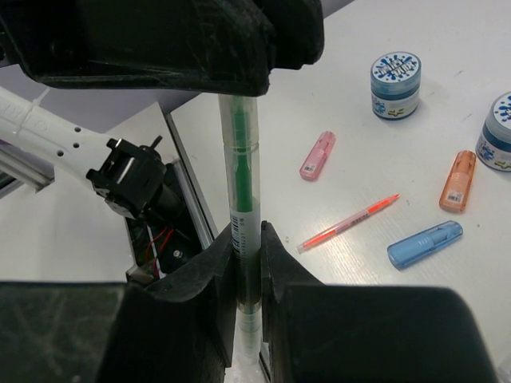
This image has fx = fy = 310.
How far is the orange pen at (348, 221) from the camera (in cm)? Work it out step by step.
True size ≈ 14.5 cm
Opposite edges: (297, 250), (398, 195)
Size in the image = √((398 - 297)² + (250 - 195)²) = 115 px
Distance = focal length × true size / size in the image = 310 × 14.5 / 115 = 39.1 cm
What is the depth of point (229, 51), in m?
0.060
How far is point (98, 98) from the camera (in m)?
0.625
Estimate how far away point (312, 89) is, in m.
0.547
